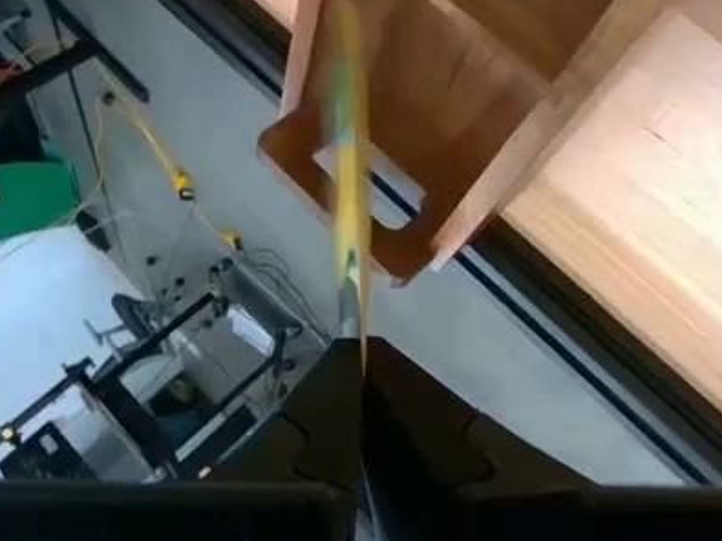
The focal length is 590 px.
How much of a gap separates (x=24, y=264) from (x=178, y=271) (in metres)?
1.11

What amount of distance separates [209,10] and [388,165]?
12.0 cm

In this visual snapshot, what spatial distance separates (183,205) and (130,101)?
547mm

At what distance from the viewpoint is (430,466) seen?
0.227 feet

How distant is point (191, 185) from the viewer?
262.8 cm

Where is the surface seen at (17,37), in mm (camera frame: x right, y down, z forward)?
(-1794, -1218, 2900)

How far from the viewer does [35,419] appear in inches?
99.44

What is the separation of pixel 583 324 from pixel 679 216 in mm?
58

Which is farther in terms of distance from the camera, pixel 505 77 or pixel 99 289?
pixel 99 289

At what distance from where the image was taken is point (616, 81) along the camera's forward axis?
168mm

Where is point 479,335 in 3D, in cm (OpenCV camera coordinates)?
(33.3, 18.4, 173.2)

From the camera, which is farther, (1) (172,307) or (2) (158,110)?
(1) (172,307)

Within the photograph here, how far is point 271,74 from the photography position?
0.25 m

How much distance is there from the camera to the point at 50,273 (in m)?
3.78

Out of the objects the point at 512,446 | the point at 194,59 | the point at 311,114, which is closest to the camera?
the point at 512,446

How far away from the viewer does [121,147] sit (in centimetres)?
294.8

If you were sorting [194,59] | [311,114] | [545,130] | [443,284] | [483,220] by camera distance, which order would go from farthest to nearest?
1. [194,59]
2. [443,284]
3. [311,114]
4. [483,220]
5. [545,130]

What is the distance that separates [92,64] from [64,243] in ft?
5.81

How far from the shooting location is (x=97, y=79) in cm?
257.5

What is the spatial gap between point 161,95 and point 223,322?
54.23 inches

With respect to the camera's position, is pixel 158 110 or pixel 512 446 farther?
pixel 158 110

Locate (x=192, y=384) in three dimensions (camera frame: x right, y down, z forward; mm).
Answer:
(-1082, 731, 3734)

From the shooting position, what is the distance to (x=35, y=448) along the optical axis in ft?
7.91
